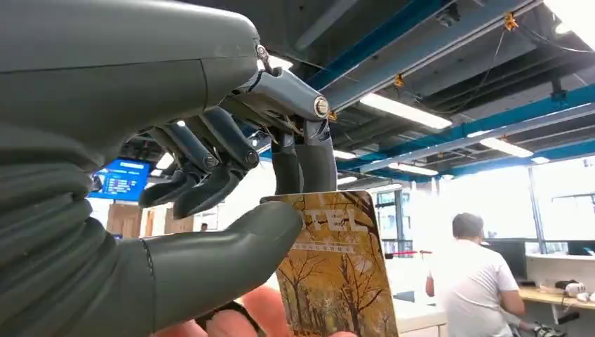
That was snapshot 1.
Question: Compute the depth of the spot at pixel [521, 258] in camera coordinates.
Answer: 207 cm

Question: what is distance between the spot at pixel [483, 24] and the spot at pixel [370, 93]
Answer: 96 cm

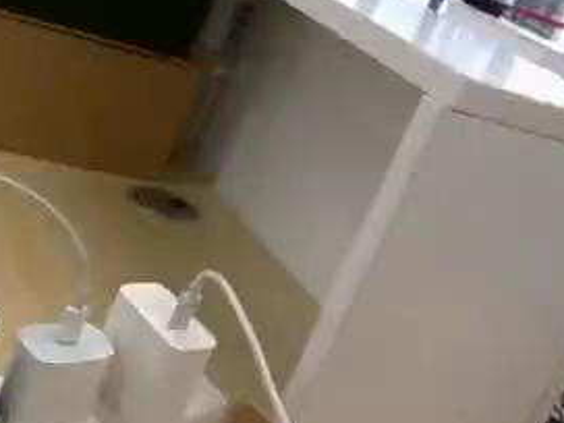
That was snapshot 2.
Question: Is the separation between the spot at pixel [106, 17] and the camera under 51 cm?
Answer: Nope

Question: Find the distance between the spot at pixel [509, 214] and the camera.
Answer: 45 cm

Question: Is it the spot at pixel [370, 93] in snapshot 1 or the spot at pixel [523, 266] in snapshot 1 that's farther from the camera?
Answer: The spot at pixel [370, 93] in snapshot 1

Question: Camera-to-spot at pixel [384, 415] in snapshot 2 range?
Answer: 48 cm

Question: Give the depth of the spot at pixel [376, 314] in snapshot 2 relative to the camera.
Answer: 44 cm

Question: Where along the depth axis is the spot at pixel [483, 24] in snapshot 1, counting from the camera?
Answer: 207 cm

